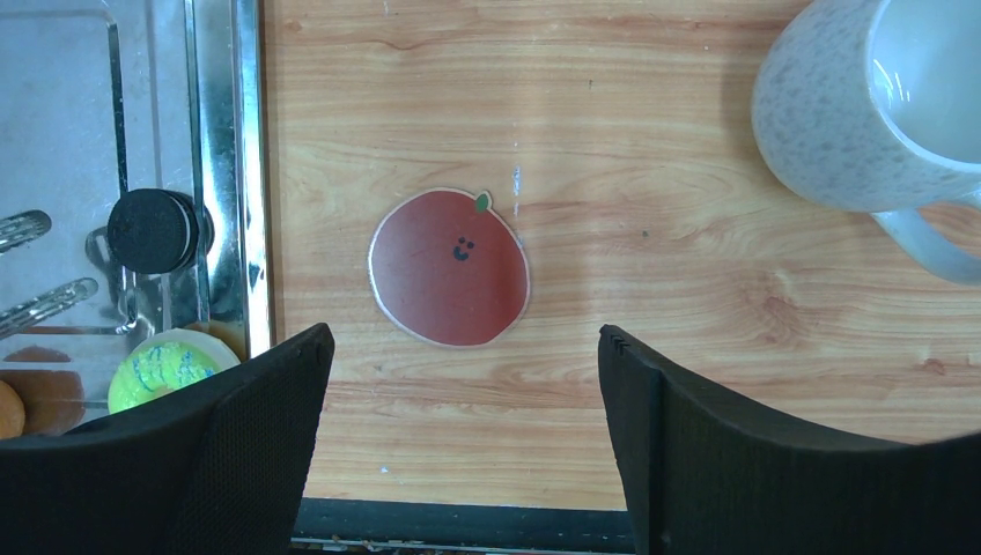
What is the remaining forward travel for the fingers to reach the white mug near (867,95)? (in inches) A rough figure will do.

3 in from the fingertips.

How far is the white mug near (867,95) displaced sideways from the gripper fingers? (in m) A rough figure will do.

Should be 0.13 m right.

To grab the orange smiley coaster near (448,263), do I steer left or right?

From what I can see, left.

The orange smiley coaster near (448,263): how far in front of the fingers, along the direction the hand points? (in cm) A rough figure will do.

9 cm from the fingertips.

